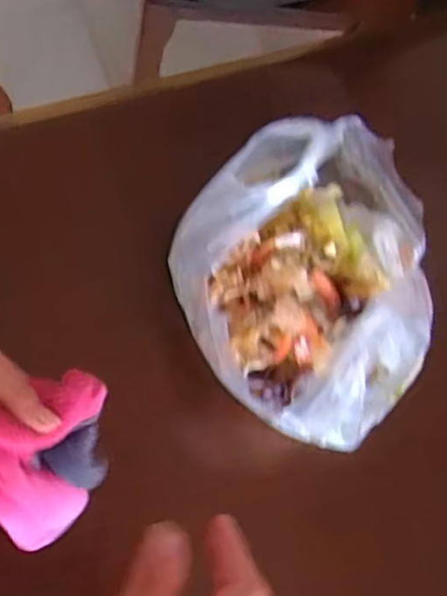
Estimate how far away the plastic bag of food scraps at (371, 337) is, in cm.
43.0
